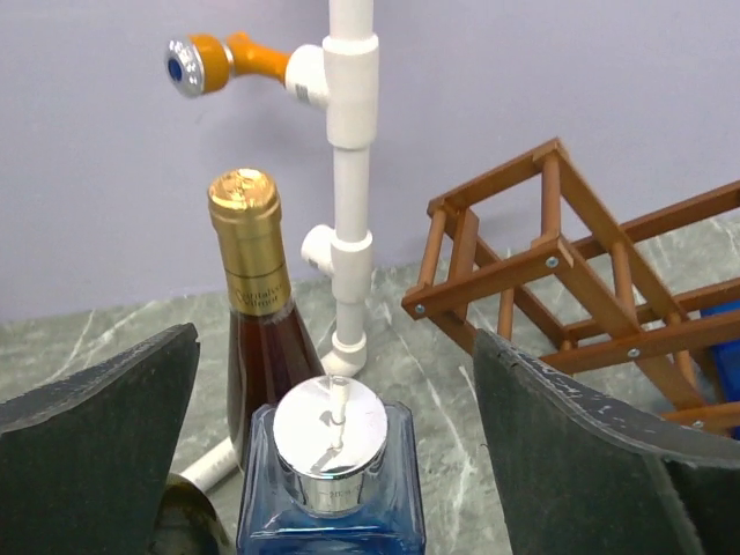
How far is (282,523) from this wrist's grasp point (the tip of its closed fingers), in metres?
0.064

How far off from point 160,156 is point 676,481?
0.487 meters

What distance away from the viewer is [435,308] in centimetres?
37.3

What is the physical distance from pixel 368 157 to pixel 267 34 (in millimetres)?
163

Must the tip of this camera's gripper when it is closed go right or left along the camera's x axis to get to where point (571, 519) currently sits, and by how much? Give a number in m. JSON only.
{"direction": "right", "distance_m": 0.044}

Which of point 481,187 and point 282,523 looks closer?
point 282,523

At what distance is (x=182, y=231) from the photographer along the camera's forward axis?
0.525 meters

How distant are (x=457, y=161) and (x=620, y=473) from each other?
1.664 feet

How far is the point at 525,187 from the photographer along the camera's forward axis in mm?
596

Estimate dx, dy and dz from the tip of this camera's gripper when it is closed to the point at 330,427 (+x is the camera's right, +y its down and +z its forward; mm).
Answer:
(-2, 28, 5)

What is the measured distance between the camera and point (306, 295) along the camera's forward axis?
23.19 inches

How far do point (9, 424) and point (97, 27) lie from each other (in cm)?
40.5

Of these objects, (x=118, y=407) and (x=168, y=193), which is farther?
(x=168, y=193)

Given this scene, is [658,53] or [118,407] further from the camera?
[658,53]

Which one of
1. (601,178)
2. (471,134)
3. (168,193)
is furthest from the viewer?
(601,178)

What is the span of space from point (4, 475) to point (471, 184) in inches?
16.05

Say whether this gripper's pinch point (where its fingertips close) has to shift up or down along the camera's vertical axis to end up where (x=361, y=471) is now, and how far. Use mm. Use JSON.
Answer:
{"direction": "down", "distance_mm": 40}

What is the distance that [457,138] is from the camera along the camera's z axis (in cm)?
52.6

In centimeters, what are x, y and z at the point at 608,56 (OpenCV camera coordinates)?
(23.6, -21.9, 49.9)

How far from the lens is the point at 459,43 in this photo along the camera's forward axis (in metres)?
0.455

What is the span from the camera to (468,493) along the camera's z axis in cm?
43.6

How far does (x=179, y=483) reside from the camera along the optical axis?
23.9cm

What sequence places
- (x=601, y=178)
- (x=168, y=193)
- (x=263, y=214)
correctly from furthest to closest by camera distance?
(x=601, y=178), (x=168, y=193), (x=263, y=214)

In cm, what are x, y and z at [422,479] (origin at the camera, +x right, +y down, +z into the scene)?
(4.7, 17.9, 44.3)

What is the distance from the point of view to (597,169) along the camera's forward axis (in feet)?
1.975

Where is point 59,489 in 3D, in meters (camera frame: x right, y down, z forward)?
(-0.051, 0.035, 0.079)

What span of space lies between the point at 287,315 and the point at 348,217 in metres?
0.145
